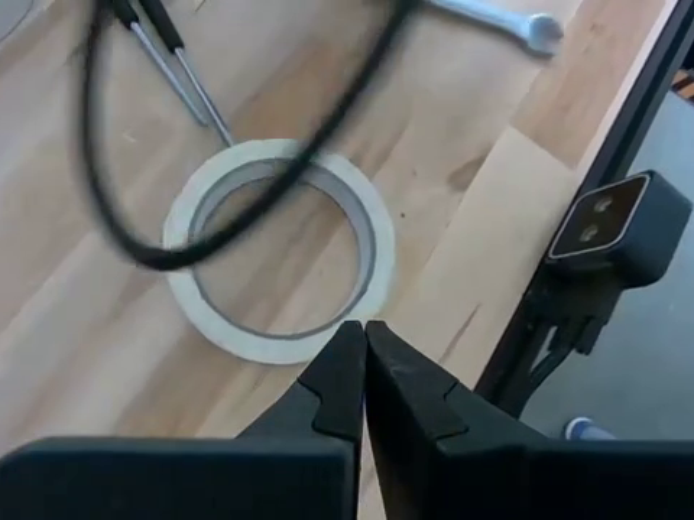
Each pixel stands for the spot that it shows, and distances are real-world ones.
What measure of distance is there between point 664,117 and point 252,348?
155.6 cm

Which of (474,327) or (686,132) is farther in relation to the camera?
(686,132)

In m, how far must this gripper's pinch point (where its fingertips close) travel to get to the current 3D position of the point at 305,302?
0.11

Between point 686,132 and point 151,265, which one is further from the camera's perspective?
point 686,132

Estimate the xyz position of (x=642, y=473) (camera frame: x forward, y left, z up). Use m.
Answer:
(0.037, -0.023, -0.016)

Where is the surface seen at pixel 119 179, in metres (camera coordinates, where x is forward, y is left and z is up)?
(0.210, 0.105, 0.037)

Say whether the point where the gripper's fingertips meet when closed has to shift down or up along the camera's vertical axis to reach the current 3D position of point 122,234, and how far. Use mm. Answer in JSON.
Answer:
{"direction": "up", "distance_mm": 31}

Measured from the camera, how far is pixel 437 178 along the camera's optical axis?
0.25m

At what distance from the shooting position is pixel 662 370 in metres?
1.18

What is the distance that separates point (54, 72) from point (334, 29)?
14.2 centimetres

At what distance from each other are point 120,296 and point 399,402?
0.17 m

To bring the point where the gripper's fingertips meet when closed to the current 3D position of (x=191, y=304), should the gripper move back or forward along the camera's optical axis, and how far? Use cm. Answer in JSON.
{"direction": "forward", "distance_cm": 7.9}

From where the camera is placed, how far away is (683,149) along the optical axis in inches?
52.98

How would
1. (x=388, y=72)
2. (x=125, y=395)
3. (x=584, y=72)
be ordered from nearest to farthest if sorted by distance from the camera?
(x=125, y=395)
(x=388, y=72)
(x=584, y=72)

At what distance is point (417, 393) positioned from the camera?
71mm

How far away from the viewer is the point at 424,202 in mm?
242

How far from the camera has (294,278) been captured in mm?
219

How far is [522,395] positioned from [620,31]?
237mm

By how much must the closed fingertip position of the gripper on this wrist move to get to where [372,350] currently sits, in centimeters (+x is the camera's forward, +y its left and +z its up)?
(-2.1, 0.0, 0.3)

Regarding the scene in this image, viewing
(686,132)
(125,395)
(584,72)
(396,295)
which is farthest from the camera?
(686,132)

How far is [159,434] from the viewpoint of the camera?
0.629 feet

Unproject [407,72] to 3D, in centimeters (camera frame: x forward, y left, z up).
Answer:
(25.7, -3.2, 10.2)

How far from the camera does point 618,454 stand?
1.42 inches

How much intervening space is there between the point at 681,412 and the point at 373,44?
130.3cm

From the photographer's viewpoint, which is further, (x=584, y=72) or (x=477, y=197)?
(x=584, y=72)

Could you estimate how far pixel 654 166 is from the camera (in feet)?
4.29

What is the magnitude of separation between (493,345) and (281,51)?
7.29 inches
